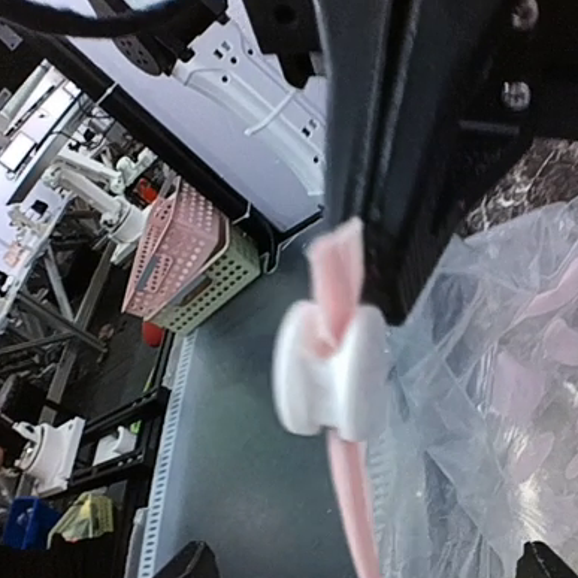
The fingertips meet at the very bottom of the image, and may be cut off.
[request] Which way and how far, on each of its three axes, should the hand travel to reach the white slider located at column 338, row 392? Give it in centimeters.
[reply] 0.4 left, 4.9 up and 0.7 back
